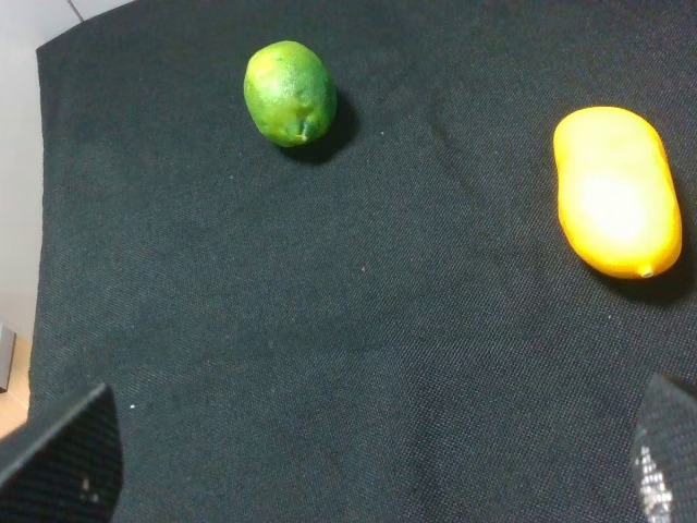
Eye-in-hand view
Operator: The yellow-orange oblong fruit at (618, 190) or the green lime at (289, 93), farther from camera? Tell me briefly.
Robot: The green lime is further away.
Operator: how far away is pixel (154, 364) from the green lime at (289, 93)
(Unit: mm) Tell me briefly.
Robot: The distance is about 157 millimeters.
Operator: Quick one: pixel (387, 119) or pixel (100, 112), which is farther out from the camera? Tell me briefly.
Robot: Pixel (100, 112).
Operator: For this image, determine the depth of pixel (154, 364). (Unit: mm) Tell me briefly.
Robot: 340 millimeters, roughly.
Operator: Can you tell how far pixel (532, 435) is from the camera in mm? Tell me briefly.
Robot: Estimated at 275 millimeters.
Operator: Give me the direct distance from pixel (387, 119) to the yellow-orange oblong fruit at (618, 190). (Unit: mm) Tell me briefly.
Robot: Around 140 millimeters.
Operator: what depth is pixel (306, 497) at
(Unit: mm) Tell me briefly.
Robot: The camera is 282 millimeters from pixel (306, 497).
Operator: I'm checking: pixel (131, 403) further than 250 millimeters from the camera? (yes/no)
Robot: Yes.
